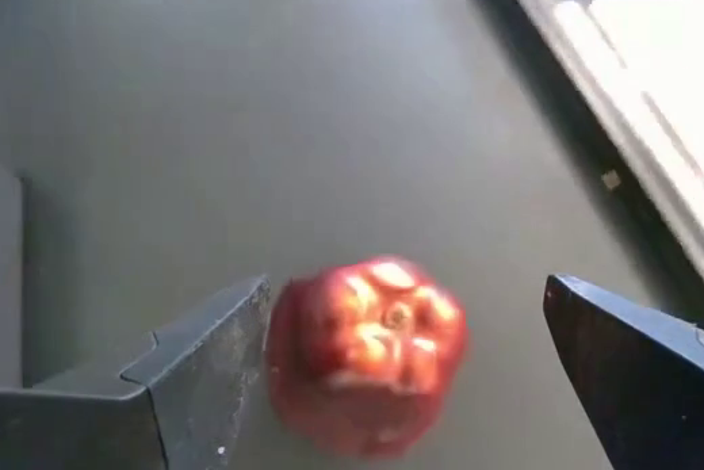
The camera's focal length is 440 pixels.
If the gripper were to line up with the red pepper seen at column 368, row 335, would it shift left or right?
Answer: left
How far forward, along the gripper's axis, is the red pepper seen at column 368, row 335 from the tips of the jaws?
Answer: about 0.6 inches
